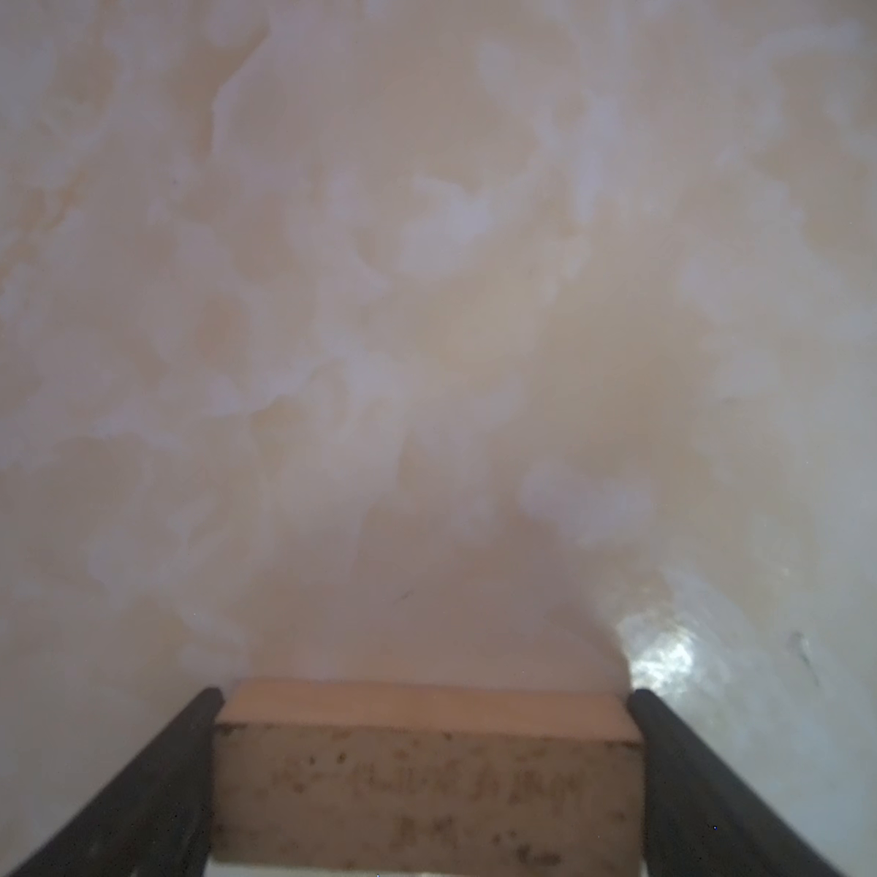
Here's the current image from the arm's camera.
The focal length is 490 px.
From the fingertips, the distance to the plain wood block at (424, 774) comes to 1.2 centimetres.
